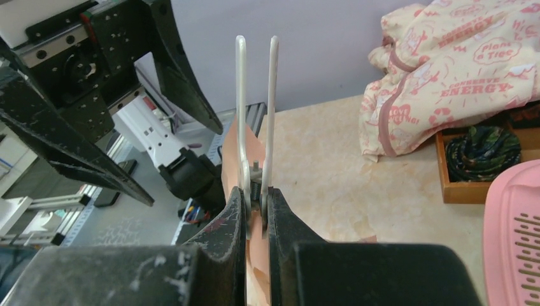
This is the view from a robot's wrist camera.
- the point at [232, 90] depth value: 75.3 centimeters
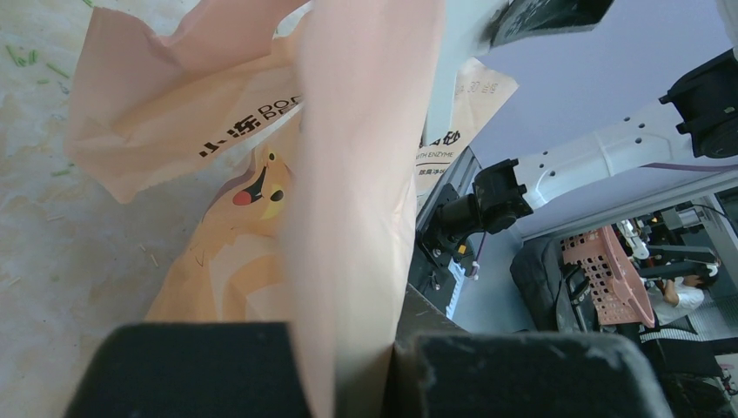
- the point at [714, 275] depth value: 126.9 centimeters
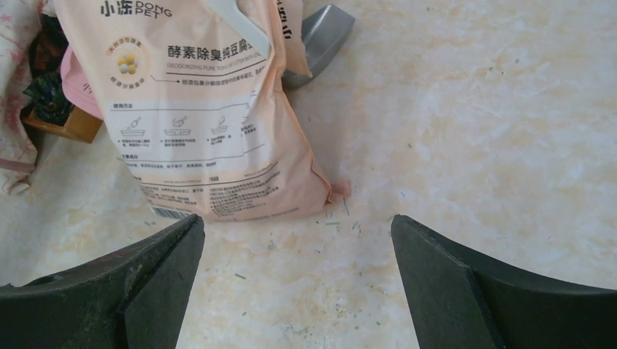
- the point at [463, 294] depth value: 8.5 centimeters
